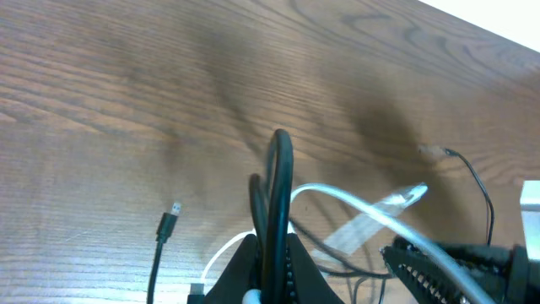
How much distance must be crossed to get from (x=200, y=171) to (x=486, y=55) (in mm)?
666

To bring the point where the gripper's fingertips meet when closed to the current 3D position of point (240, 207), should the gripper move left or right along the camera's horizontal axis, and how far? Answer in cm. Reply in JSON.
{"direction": "left", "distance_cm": 3.9}

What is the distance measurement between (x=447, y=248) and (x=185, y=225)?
0.259 metres

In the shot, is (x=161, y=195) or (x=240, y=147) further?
(x=240, y=147)

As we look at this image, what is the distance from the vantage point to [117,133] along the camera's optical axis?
304mm

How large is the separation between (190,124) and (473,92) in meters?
0.571

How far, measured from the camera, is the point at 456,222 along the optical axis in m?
0.481

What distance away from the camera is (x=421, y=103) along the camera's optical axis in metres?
0.496

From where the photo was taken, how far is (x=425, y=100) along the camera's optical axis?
1.647 ft

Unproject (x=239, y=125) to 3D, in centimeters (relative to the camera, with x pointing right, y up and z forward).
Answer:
(-4.3, 3.5, 35.9)

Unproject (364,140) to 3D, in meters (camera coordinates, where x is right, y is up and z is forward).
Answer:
(0.147, 0.019, 0.434)

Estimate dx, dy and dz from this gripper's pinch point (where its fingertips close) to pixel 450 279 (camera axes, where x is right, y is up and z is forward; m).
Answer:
(0.126, -0.055, 0.094)

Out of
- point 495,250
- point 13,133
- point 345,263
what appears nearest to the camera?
point 495,250

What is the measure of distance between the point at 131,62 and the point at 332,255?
1.178 feet

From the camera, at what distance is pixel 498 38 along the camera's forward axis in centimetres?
62.9

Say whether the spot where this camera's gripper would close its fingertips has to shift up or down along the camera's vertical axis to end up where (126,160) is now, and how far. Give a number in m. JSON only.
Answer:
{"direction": "up", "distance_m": 0.024}

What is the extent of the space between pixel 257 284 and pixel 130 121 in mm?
293

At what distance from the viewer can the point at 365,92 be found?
17.75 inches

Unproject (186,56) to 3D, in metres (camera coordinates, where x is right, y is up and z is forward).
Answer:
(-0.108, 0.122, 0.348)

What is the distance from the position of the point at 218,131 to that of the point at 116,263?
0.184 metres

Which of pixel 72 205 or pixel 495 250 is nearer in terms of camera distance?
pixel 495 250

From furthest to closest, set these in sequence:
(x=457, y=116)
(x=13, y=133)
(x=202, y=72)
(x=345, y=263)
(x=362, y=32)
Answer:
1. (x=457, y=116)
2. (x=362, y=32)
3. (x=345, y=263)
4. (x=202, y=72)
5. (x=13, y=133)

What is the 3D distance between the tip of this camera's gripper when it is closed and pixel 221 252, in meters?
0.253

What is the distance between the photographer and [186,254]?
1.020 feet

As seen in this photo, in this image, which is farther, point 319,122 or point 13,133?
point 319,122

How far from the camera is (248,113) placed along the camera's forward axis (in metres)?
0.367

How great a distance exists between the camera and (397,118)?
1.536 ft
